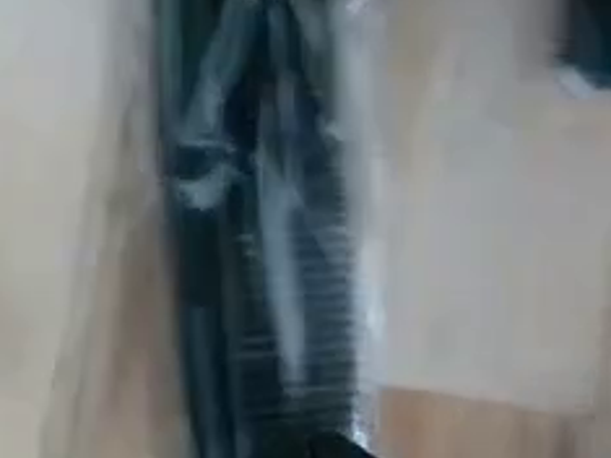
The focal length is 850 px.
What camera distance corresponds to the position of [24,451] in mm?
118

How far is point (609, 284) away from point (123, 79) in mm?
83

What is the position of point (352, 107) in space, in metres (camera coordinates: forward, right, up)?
(0.133, 0.007, 0.018)

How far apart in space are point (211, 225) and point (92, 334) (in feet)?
0.079

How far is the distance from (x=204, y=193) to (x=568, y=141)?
0.193 ft

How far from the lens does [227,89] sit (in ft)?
0.426

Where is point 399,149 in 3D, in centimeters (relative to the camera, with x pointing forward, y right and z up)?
(13.4, 1.4, 1.2)

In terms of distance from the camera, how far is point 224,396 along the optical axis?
4.85 inches

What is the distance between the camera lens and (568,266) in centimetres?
13.9

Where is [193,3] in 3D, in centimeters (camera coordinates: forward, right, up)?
(13.0, -1.7, 3.3)

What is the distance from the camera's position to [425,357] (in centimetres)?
13.3

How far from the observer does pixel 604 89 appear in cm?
14.2

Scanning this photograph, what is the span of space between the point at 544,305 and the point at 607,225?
1.7cm

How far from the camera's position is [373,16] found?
134 millimetres

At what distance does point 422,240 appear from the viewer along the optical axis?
13.4 centimetres

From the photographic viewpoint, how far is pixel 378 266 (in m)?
0.132

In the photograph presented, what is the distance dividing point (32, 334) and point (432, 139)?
0.068 metres

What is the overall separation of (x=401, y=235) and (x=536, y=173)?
0.024 m
